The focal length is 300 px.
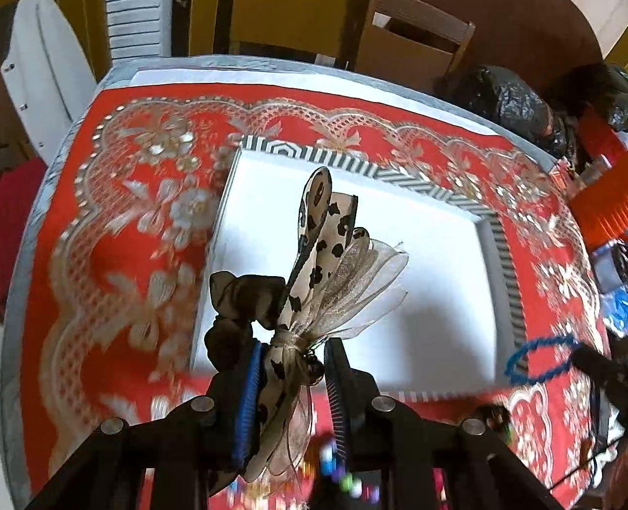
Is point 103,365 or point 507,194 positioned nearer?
point 103,365

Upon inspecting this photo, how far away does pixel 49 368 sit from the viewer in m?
0.16

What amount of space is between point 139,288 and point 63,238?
0.10 m

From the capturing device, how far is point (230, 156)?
12.20 inches

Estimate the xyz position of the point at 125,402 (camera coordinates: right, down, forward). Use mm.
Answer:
(-142, 111, 175)

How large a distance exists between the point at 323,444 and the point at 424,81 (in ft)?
3.38

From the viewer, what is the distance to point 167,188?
0.27 meters

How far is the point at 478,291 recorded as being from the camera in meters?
0.32

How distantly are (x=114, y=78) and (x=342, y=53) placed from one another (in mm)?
697

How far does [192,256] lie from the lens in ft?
0.81

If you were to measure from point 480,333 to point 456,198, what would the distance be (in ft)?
0.53

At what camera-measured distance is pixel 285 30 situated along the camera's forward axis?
71.0 cm

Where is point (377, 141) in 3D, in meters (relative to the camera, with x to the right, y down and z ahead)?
(0.090, -0.158, 0.395)

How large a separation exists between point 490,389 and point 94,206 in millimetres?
448

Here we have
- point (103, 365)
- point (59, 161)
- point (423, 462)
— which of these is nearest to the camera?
point (423, 462)

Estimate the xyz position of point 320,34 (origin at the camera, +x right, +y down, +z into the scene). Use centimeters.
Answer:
(3.0, -66.6, 73.1)

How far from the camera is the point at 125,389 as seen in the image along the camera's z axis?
0.18 m

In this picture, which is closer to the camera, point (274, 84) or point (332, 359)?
point (332, 359)

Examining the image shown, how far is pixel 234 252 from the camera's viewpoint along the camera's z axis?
0.843 ft

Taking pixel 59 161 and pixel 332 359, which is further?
pixel 59 161

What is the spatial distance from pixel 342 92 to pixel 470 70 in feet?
2.07

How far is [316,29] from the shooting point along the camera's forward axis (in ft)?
2.35

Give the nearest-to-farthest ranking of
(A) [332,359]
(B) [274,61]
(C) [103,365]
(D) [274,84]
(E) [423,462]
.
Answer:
1. (E) [423,462]
2. (A) [332,359]
3. (C) [103,365]
4. (D) [274,84]
5. (B) [274,61]
